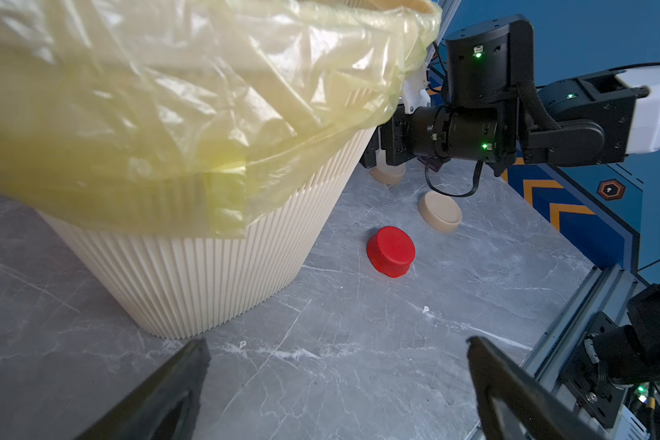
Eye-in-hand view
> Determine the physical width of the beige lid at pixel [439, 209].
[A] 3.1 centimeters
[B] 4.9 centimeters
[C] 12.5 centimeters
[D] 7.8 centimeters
[D] 7.8 centimeters
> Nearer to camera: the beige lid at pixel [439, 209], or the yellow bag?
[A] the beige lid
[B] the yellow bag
[B] the yellow bag
